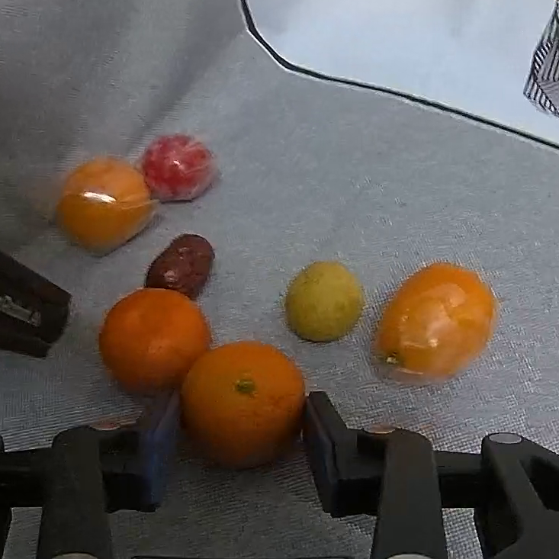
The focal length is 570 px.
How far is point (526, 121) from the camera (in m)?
0.267
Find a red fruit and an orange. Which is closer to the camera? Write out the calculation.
Red fruit: at (178, 165), depth ≈ 24.8 cm
Orange: at (242, 396), depth ≈ 13.7 cm
Compare the depths: 13.7 < 24.8
Closer to the camera: orange
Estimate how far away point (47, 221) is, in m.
0.256
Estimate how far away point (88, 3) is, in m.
0.231
